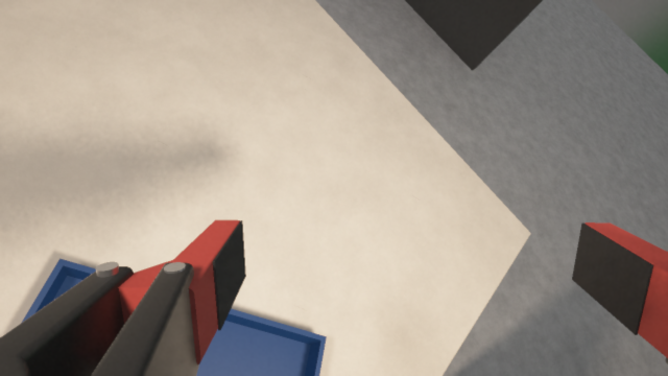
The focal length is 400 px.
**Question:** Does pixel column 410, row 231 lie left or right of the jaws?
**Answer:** Right.

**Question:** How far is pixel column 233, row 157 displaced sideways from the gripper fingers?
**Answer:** Left by 15.2 cm.

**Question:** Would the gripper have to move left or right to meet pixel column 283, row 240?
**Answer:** Left.

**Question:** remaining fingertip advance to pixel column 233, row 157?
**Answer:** 35.9 cm.

